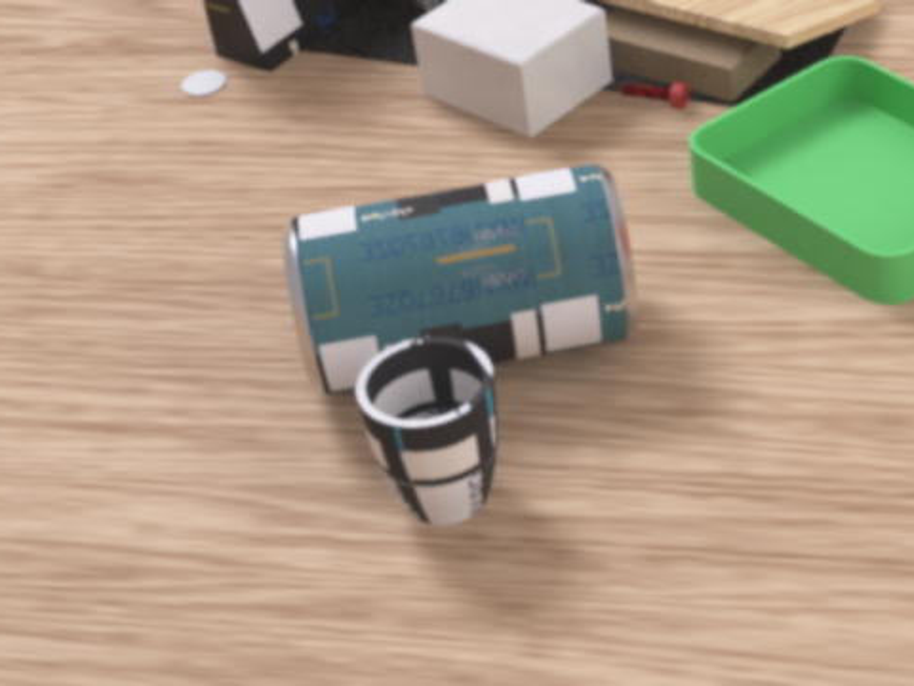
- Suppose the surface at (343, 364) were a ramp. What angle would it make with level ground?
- about 82°
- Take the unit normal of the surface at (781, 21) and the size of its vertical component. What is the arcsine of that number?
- about 74°
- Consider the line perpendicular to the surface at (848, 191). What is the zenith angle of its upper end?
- about 0°
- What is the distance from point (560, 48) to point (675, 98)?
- about 55 mm
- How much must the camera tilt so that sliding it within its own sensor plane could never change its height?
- about 52°
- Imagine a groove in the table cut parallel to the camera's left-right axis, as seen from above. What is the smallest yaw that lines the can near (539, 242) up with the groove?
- about 7°
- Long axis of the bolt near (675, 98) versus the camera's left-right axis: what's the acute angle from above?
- about 25°
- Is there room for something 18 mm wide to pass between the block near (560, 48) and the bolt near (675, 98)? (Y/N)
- N
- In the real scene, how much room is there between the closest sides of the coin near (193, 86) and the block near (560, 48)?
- about 100 mm
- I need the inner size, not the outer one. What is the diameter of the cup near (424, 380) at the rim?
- about 40 mm
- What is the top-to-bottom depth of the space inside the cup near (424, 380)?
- about 50 mm
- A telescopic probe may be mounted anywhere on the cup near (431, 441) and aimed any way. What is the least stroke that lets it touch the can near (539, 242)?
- about 23 mm
